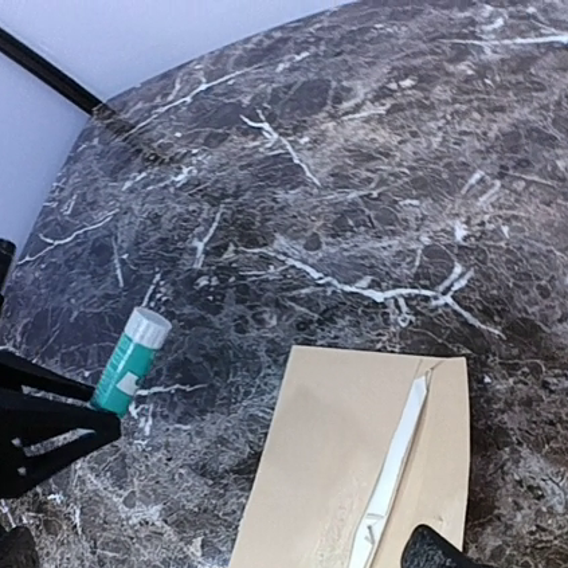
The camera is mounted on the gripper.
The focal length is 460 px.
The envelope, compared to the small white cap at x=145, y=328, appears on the right side in the image.
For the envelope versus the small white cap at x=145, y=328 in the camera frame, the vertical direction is down.
